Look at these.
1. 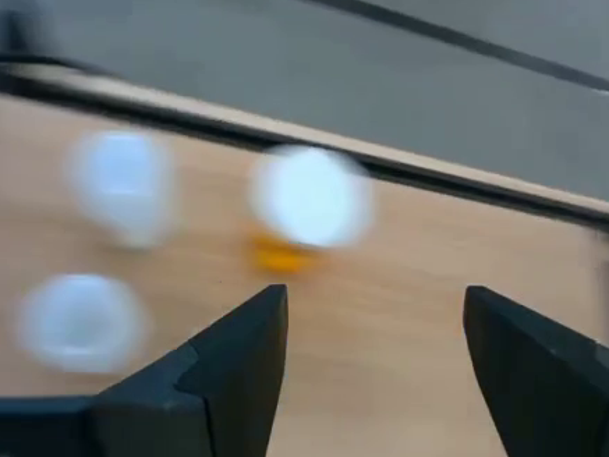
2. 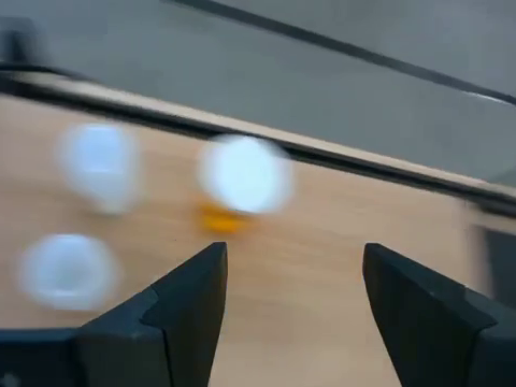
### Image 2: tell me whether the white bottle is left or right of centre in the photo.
left

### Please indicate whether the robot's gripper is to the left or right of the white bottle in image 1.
right

